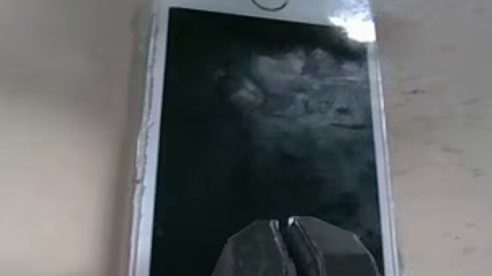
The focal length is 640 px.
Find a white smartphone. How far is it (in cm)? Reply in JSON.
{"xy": [265, 108], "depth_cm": 15.1}
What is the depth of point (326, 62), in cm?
16.0
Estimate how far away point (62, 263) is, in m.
0.134
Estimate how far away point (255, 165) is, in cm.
14.4
